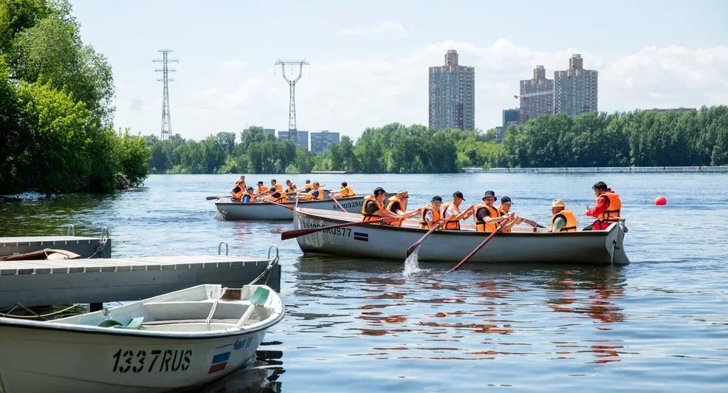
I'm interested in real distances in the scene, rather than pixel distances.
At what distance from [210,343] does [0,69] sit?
4098 cm

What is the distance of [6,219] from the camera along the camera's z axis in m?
34.5

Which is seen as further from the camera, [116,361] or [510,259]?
[510,259]

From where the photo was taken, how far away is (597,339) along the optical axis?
38.0 ft

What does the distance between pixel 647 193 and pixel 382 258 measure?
46.6 meters

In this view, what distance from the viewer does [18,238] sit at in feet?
51.6

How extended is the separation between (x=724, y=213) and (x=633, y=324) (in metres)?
29.6

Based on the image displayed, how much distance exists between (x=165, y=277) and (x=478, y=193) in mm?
60203

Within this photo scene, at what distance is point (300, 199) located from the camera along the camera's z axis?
34375 mm

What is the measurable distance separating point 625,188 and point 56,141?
4594 cm

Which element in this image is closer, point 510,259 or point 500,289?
point 500,289

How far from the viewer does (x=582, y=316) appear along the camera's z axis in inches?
528

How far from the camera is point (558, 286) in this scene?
16.7 metres

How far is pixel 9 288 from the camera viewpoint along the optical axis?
37.6 ft

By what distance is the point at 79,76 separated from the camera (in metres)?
57.9

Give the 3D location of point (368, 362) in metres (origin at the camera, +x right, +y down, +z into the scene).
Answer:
(0.05, 1.88, 10.35)

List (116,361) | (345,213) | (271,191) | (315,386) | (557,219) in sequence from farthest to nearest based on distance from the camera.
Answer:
1. (271,191)
2. (345,213)
3. (557,219)
4. (315,386)
5. (116,361)

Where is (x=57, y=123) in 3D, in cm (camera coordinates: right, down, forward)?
(-1625, -386, 4853)

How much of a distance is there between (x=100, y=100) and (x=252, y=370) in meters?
55.2

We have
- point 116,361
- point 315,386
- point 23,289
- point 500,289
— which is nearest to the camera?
point 116,361

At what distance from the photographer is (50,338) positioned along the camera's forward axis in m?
7.49

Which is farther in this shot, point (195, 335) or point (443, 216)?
point (443, 216)

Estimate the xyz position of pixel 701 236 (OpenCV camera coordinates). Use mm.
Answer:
(10369, 1238, 28125)
